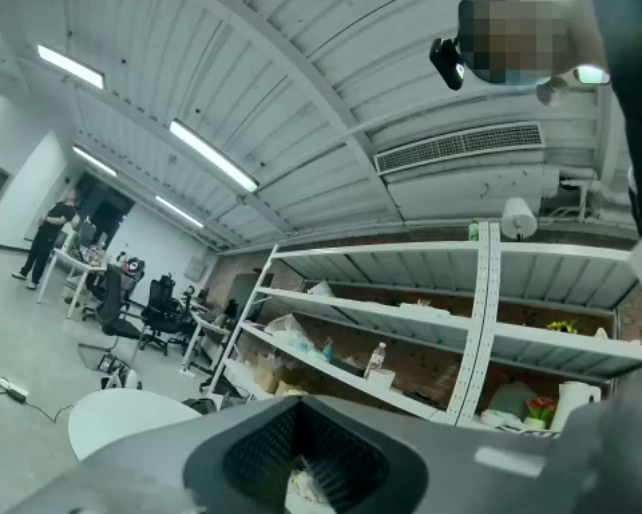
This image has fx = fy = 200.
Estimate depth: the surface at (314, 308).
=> 1.82 metres
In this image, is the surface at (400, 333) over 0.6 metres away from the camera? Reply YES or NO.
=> YES
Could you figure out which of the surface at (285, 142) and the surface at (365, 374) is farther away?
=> the surface at (285, 142)
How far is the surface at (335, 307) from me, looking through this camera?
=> 1.51 metres
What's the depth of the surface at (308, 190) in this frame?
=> 2.61 metres
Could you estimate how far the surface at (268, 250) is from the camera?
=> 3.70 metres
